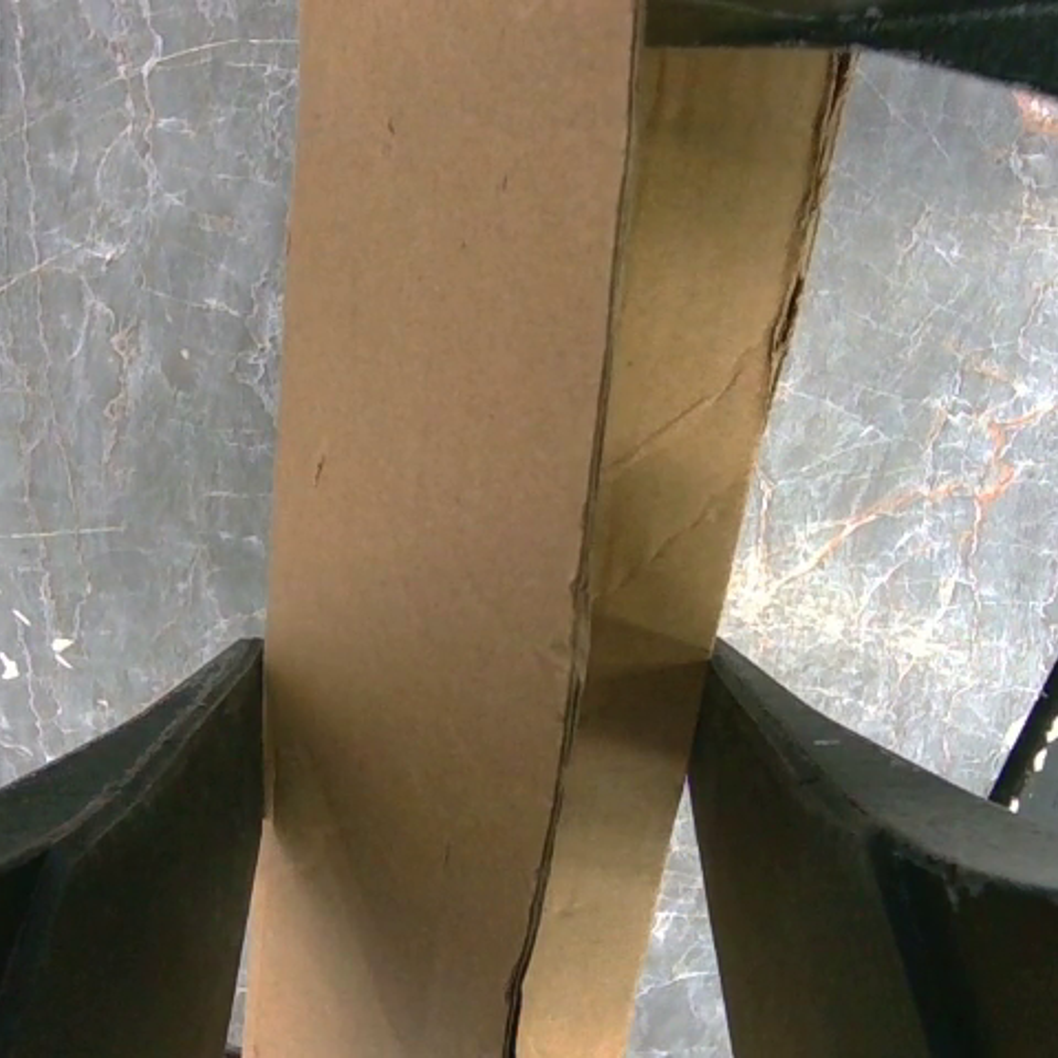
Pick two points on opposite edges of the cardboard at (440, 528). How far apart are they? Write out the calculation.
Physical size ≈ 5.7 cm
Opposite edges: (277, 519), (732, 546)
Size in pixels = sqrt((732 - 277)^2 + (546 - 519)^2) = 456 px
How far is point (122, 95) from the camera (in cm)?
28.9
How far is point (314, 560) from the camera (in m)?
0.115
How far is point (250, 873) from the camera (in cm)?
12.5
